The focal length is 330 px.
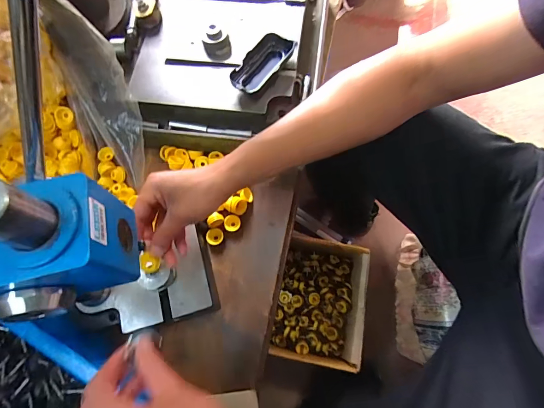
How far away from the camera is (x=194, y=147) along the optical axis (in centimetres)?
52.2

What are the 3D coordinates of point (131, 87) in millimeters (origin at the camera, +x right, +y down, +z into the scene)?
(-211, -176, 491)

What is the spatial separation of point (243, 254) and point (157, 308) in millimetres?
136

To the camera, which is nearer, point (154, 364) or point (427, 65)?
point (154, 364)

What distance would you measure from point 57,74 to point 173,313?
0.391m

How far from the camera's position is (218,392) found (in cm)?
41.5

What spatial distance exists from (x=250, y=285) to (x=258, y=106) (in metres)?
0.257

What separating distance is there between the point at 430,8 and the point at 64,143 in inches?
46.78

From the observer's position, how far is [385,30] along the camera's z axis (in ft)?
3.610

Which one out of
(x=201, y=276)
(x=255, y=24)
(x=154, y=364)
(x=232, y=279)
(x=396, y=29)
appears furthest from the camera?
(x=396, y=29)

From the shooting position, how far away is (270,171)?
1.249ft

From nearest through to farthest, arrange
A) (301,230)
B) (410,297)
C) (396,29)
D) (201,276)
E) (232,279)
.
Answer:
(201,276), (232,279), (410,297), (301,230), (396,29)

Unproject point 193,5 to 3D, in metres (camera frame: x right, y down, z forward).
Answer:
(-0.134, -0.336, 0.553)

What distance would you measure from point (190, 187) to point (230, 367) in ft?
0.796

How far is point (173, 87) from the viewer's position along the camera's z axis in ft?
1.652

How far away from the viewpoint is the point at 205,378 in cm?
42.0

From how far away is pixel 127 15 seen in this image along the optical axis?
52.6cm

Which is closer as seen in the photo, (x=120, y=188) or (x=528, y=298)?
(x=528, y=298)

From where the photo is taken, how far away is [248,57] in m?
0.486

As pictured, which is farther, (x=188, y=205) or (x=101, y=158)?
(x=101, y=158)

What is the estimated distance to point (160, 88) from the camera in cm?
50.3

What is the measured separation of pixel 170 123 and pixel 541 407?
1.903 ft

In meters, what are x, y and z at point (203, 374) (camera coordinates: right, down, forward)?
(-0.088, 0.220, 0.423)
